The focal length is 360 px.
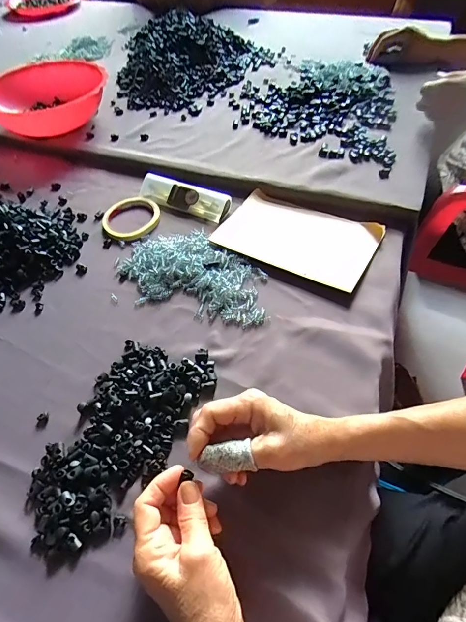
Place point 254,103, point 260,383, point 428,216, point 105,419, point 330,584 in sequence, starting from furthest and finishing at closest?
point 254,103, point 428,216, point 260,383, point 105,419, point 330,584

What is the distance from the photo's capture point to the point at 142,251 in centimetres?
52.1

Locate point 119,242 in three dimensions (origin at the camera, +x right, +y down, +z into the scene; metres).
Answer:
(-0.174, -0.102, 0.540)

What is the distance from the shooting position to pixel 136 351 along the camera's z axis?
40.9cm

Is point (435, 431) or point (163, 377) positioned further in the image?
point (163, 377)

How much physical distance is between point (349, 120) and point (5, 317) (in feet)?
2.271

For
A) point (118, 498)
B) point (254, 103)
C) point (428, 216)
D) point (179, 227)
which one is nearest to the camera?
point (118, 498)

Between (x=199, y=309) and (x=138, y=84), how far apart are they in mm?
663

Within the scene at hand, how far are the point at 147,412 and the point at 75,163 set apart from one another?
0.557 m

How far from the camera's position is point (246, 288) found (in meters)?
0.478

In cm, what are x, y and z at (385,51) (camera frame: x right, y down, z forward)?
(34.7, -59.5, 90.8)

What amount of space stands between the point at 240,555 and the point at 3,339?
14.30 inches

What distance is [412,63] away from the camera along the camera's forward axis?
0.878m

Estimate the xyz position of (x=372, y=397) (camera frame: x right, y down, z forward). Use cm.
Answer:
(14.3, 9.1, 38.5)

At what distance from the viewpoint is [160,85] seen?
829 mm

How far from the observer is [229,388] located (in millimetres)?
390

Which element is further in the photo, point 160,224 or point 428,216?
point 428,216

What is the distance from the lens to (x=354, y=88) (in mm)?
813

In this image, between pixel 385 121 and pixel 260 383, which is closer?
pixel 260 383

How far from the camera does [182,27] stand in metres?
0.916

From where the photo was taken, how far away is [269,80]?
2.921 feet

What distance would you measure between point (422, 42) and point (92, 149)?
71.3 centimetres

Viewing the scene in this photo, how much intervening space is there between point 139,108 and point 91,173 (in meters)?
0.236
